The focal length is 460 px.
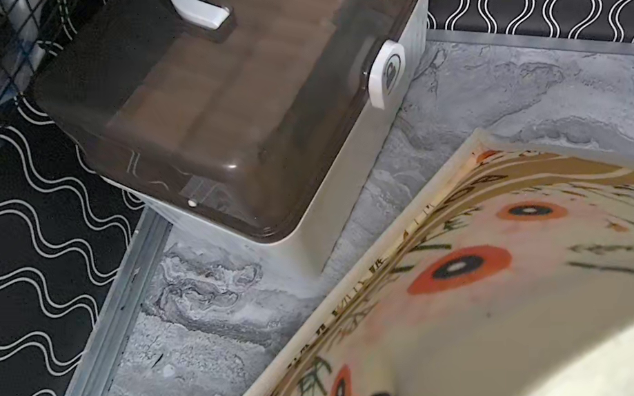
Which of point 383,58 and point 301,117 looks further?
point 383,58

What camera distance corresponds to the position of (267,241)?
343 millimetres

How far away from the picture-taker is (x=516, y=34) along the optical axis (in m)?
0.56

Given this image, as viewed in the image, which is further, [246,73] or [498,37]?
[498,37]

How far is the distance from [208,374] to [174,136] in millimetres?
233

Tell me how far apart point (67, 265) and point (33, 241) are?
1.94 inches

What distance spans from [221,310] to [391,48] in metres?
0.28

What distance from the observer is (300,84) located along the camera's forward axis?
31.4cm

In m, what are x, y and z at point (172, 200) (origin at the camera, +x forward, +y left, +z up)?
(0.361, 0.099, 0.000)

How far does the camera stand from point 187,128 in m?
0.31

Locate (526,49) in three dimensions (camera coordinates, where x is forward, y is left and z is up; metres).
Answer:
(0.535, -0.265, 0.177)

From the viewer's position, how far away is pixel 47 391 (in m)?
0.50

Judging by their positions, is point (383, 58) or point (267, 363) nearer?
point (383, 58)

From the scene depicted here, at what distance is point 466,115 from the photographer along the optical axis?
0.51 m

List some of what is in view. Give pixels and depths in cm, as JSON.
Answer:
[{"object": "brown-lidded box", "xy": [242, 61], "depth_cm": 32.6}]

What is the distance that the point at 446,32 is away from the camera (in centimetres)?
57.4

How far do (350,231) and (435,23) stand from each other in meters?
0.30

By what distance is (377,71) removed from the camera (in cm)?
36.5
